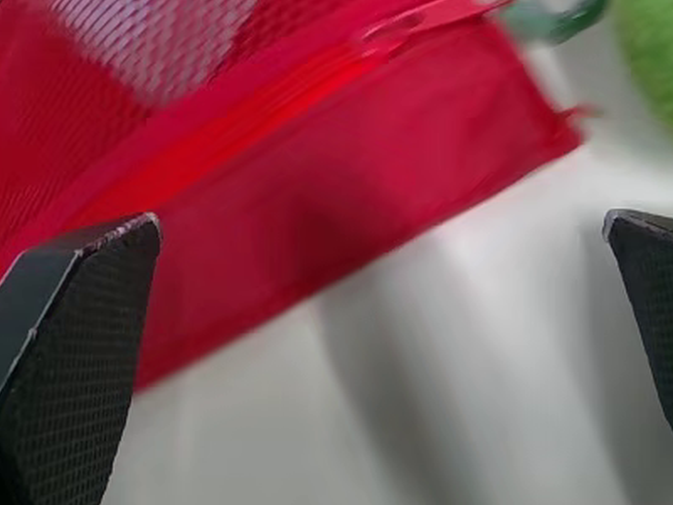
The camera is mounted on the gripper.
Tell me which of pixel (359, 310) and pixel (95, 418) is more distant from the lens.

pixel (359, 310)

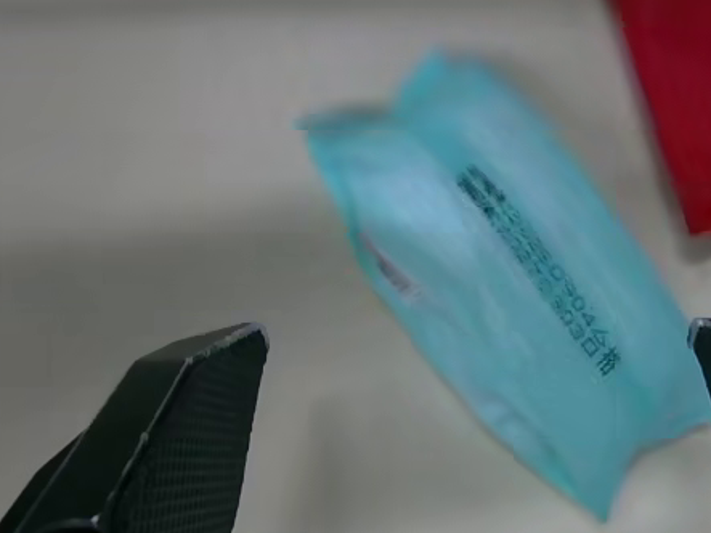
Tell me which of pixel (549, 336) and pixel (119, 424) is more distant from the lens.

pixel (549, 336)

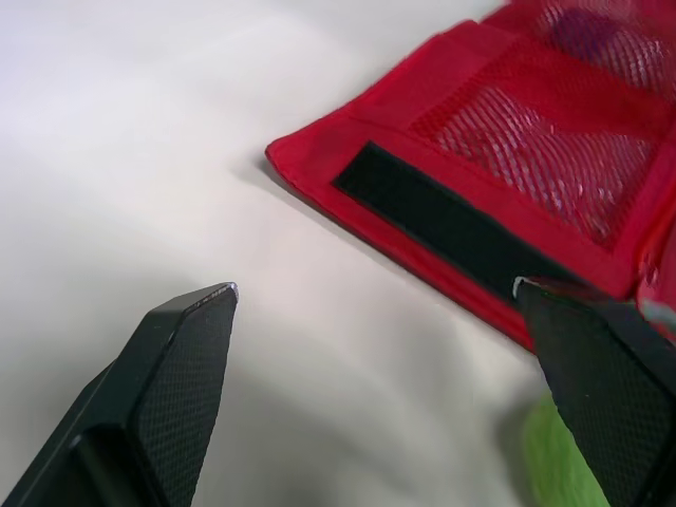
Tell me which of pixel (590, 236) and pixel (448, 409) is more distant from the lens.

pixel (590, 236)

